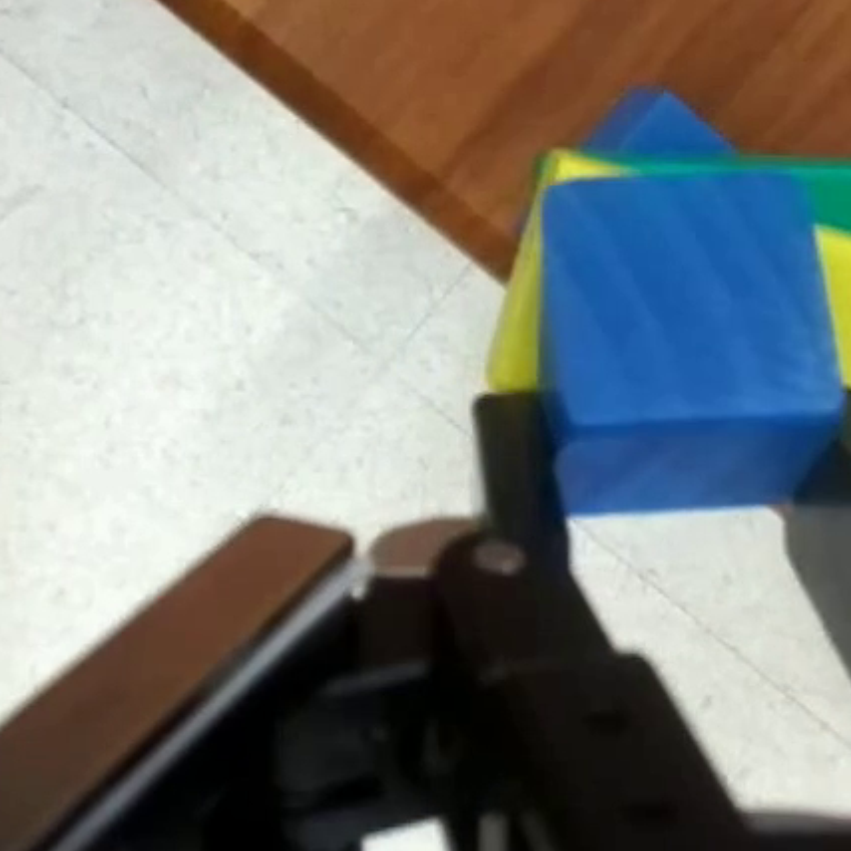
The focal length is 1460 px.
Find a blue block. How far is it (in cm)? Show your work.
Location: (684, 341)
Edge pixels: (681, 177), (700, 507)
Span in the image = √((700 - 681)² + (507 - 177)²) = 331 px
Physical span ≈ 3.9 cm
Distance from the camera = focal length × physical span / span in the image = 1460 × 3.9 / 331 = 17.2 cm
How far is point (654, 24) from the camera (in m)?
0.212
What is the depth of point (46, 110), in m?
0.921
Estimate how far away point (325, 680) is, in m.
0.115
